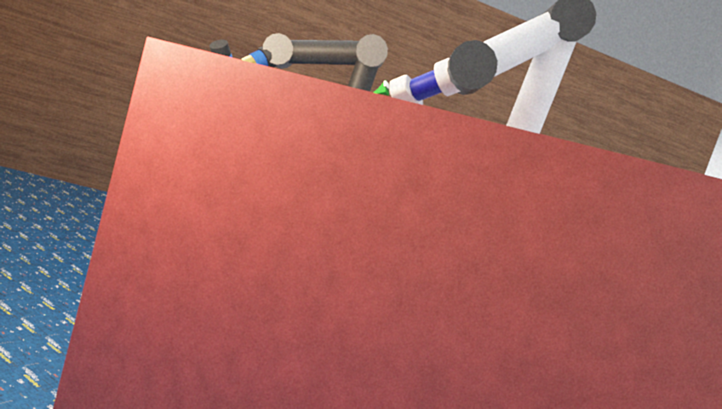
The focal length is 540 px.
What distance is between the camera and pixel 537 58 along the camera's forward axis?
1.340 metres

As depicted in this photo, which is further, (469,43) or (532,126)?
(532,126)

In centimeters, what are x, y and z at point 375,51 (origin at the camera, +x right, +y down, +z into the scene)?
(4.6, -50.5, 177.5)

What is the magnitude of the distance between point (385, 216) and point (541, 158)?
0.970ft

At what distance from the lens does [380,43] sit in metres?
1.772

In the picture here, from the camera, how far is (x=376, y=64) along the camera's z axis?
1780 millimetres

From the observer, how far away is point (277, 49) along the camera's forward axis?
185.4 cm

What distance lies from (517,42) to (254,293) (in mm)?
827

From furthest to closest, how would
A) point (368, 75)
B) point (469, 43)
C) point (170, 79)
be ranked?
point (368, 75) → point (170, 79) → point (469, 43)

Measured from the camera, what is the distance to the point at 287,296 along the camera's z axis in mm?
1098

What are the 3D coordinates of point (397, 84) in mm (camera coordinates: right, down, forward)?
(88, -292, 1311)

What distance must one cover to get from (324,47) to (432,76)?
2.181 ft

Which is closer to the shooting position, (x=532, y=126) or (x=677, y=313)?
(x=677, y=313)

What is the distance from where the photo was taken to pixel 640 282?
794 millimetres

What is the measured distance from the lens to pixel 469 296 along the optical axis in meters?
0.917

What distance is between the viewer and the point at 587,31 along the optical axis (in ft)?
4.238

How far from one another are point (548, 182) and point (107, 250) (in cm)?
108.9

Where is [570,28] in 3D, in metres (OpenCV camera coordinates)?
(0.503, -0.423, 1.293)

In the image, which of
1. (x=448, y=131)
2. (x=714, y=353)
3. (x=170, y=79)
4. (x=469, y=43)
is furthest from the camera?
(x=170, y=79)

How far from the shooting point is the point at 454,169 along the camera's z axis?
94.1 centimetres

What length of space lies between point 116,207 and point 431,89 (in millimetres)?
845

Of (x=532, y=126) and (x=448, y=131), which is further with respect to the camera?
(x=532, y=126)

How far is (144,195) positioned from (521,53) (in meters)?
0.971
